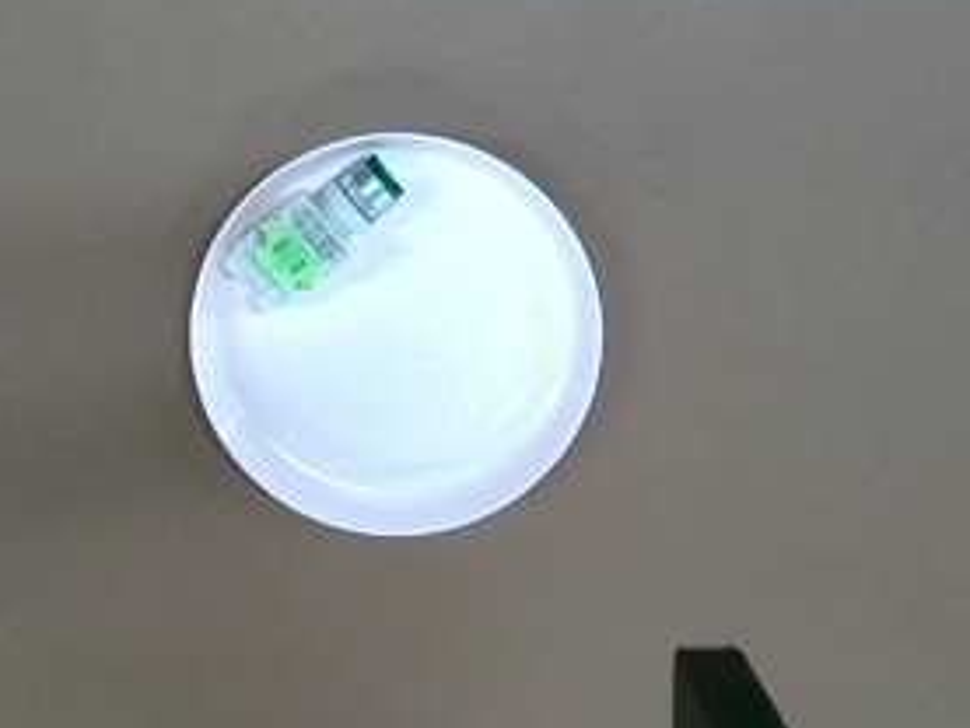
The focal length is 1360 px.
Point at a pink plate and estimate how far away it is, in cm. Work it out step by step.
Pixel: (446, 407)
Opposite edges: (190, 336), (604, 336)
Apparent size = 604 - 190 = 414 px
Real size: about 18.6 cm
Distance from the camera = focal length * real size / apparent size = 1360 * 18.6 / 414 = 61.1 cm
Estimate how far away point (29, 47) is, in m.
0.613
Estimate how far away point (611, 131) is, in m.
0.611
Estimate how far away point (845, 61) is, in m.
0.604
